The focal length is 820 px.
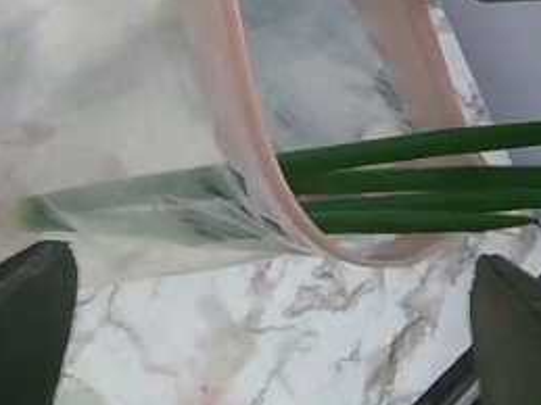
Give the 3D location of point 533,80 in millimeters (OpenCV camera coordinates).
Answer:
(250, -116, 764)

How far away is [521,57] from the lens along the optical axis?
76.4 cm

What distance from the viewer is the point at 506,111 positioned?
796mm

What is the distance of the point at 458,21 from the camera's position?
0.785m

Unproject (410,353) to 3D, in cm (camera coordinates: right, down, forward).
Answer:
(10.7, 11.5, 62.8)

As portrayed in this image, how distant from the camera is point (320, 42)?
62.1cm

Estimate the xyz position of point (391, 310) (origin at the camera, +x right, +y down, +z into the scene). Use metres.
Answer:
(0.093, 0.082, 0.626)

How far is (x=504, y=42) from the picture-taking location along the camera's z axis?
2.518 ft

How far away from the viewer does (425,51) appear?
167 millimetres

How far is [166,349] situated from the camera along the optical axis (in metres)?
0.494

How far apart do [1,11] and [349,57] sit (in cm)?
27.2

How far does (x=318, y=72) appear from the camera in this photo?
612mm

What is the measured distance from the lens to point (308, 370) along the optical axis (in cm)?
56.1
